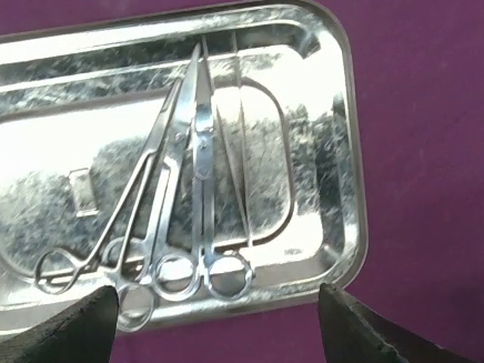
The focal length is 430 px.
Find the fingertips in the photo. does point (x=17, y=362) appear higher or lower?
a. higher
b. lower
b.
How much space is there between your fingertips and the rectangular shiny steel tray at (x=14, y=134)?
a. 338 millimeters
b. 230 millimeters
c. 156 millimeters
c.
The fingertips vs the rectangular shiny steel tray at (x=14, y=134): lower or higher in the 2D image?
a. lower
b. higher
a.
